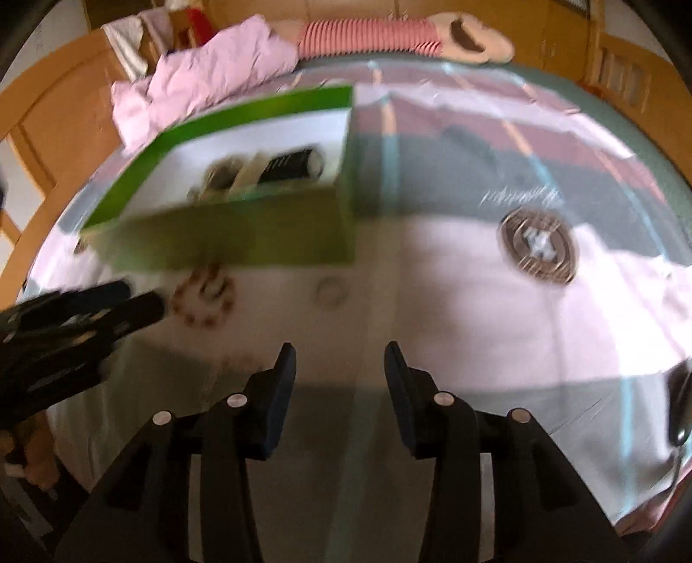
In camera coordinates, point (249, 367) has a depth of 15.5cm.
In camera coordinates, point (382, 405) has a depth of 13.4cm.
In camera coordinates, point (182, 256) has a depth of 18.6cm.
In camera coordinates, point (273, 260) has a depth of 18.5cm.
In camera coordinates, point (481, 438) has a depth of 6.4cm.
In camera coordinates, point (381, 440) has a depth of 12.3cm.
